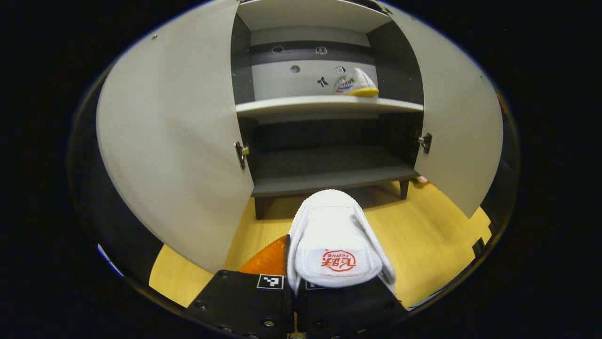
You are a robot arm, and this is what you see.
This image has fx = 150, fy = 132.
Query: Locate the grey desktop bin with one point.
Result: This image doesn't seem to have a grey desktop bin in it.
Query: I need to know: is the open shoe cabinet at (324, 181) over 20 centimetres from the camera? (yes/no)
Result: yes
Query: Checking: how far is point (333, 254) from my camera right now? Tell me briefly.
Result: Around 8.7 centimetres.
